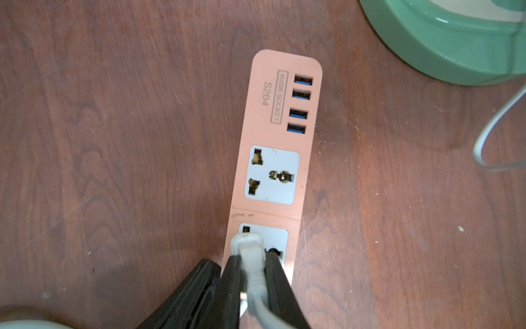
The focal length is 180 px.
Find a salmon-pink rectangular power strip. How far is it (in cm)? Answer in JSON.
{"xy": [285, 76], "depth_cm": 15.4}
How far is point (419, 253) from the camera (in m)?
0.165
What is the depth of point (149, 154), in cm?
15.8
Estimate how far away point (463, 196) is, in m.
0.167
